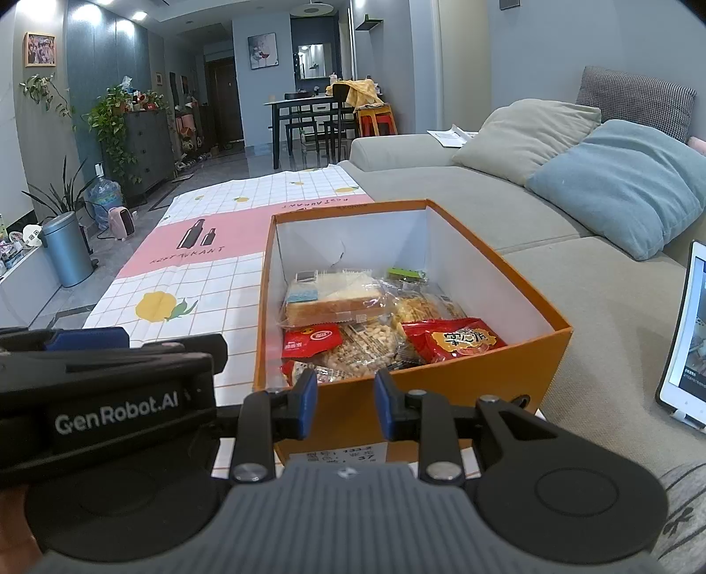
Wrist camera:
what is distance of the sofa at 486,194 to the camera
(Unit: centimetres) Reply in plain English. It's 76.7 cm away.
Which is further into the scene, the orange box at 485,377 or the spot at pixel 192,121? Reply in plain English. My answer is the spot at pixel 192,121.
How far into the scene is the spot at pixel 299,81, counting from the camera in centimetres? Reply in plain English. The camera is 427.2 cm from the spot at pixel 299,81.
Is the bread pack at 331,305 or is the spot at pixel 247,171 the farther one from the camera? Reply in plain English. My answer is the spot at pixel 247,171.
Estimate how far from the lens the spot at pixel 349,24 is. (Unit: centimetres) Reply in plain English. It's 347.5 cm away.
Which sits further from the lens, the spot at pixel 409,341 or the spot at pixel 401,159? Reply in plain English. The spot at pixel 401,159 sits farther back.
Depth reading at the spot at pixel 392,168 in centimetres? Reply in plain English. Looks like 113.0 cm.
